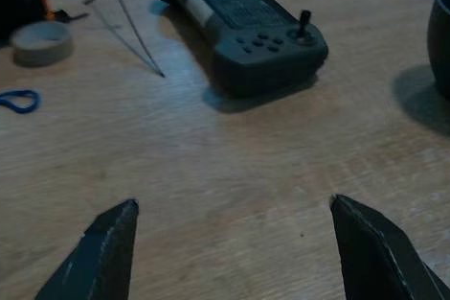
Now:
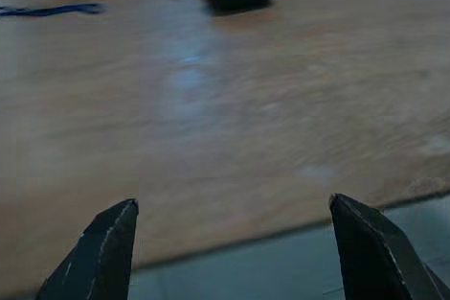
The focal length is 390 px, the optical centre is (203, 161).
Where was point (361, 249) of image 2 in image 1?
on the gripper
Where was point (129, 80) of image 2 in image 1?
out of view
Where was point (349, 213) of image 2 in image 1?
on the gripper
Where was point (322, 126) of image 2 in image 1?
out of view
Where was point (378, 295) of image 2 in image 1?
on the gripper
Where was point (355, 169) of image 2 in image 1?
out of view
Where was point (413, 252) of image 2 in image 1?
on the gripper
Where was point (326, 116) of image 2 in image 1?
out of view
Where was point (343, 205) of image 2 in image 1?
on the gripper
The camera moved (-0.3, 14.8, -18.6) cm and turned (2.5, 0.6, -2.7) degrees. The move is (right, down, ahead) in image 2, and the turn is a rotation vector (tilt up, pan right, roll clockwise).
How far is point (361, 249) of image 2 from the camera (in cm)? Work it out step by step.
Match in image 1: it moves with the camera, so can't triangulate
Depth ≈ 8.9 cm
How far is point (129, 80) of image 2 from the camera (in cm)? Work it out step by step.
Match in image 1: out of view, so can't triangulate
Depth ≈ 34.3 cm
